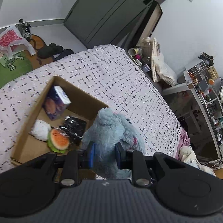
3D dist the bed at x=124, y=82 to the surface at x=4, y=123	49.1 cm
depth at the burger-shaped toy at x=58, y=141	25.5 cm
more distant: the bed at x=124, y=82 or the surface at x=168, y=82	The surface at x=168, y=82
